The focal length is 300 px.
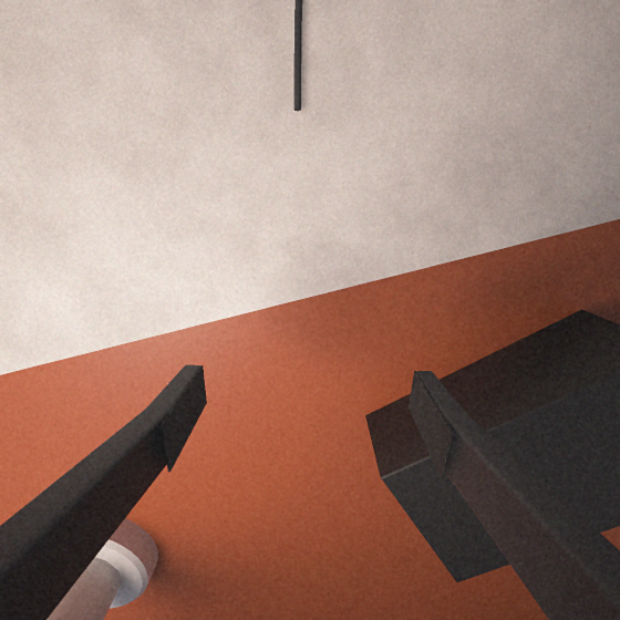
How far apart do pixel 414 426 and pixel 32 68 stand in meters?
0.267

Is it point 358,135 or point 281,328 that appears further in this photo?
point 281,328

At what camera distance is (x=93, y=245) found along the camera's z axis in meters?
0.171

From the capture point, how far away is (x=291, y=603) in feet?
0.929

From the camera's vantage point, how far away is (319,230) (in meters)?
0.168

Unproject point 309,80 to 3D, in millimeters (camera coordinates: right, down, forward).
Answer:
(0, -109, 144)

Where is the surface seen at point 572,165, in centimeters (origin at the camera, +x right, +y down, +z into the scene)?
(13.4, -7.4, 15.5)

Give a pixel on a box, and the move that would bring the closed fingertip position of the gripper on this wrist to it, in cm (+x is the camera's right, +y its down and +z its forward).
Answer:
(531, 415), offset (10.8, 1.8, 1.7)

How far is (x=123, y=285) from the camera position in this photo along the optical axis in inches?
7.06

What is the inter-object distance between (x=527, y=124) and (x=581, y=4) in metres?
0.047

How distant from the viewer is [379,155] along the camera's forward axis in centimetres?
15.5

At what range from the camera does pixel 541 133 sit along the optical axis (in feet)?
0.494

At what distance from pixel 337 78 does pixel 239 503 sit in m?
0.287

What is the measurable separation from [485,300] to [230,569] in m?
0.304

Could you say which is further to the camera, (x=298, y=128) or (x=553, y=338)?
(x=553, y=338)

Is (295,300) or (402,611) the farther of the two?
(402,611)

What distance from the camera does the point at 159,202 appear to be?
0.536 ft

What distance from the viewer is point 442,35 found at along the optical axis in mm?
138
